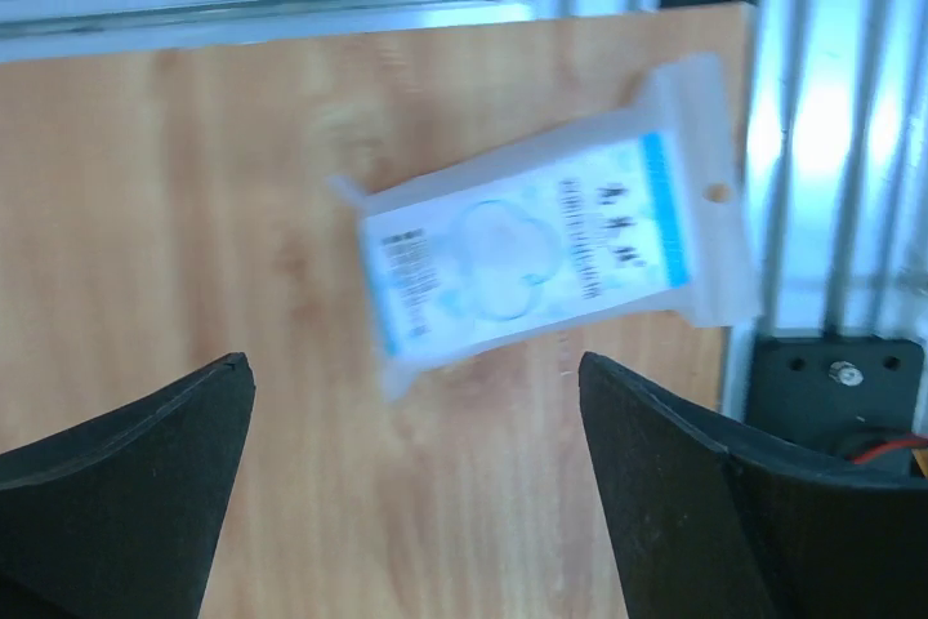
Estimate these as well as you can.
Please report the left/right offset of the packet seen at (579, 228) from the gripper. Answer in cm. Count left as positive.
-6.8
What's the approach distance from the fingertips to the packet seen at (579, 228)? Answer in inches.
3.0
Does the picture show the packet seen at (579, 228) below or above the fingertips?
above
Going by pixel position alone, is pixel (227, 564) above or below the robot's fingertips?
below
